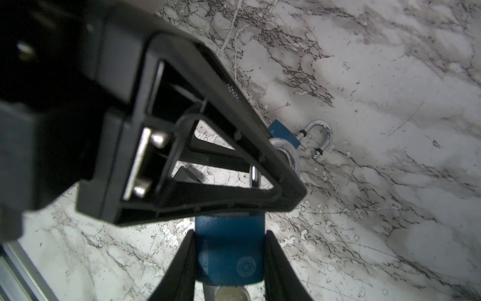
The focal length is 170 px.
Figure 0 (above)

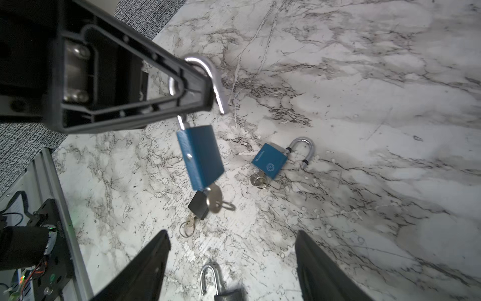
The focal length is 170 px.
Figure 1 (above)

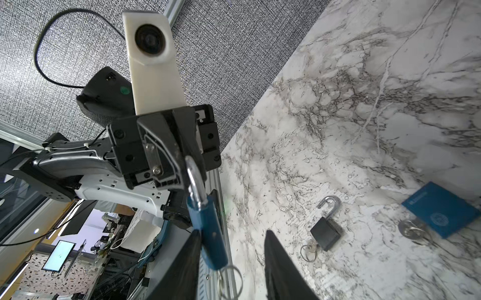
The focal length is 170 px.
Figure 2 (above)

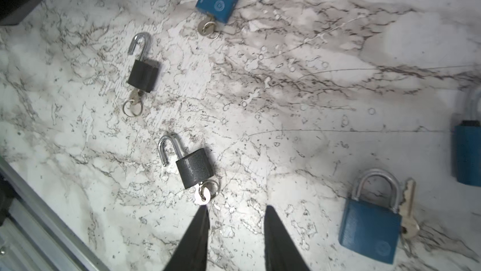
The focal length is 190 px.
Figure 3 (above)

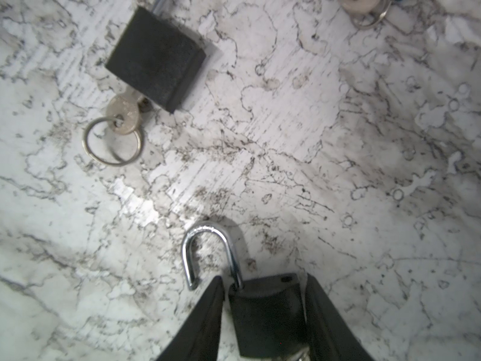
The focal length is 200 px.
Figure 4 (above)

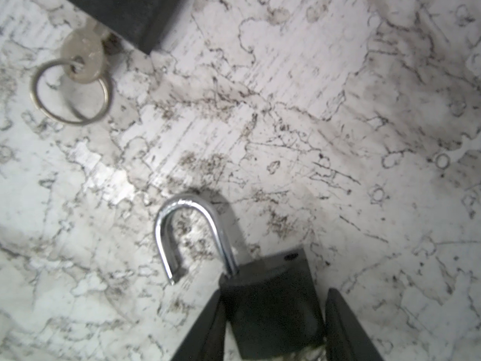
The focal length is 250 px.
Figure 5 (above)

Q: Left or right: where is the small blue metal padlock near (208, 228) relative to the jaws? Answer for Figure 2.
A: My answer: left.
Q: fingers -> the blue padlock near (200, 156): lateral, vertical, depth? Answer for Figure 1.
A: Travel 0.018 m to the left, 0.037 m up and 0.024 m forward.
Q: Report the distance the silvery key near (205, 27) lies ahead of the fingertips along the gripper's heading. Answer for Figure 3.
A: The silvery key near (205, 27): 0.155 m.
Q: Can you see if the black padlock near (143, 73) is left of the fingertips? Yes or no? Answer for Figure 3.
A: yes
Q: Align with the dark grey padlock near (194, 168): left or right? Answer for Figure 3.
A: Left, that's it.
